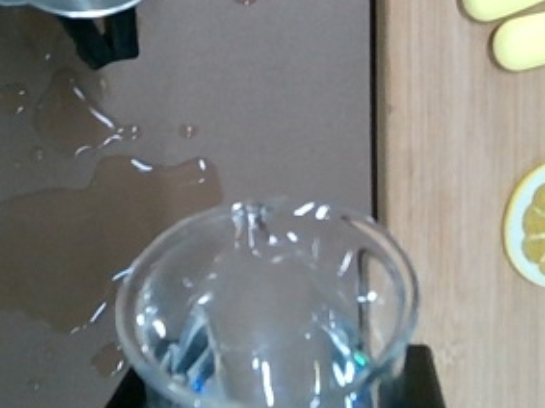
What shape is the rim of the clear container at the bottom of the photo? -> The rim is round, with a small spout on one side.
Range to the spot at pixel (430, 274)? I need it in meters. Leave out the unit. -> 0.32
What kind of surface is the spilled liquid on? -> A flat, grey-brown surface
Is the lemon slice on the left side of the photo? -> No, it's at the right edge.
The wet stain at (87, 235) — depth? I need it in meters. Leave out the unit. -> 0.31
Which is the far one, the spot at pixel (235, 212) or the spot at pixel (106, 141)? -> spot at pixel (106, 141)
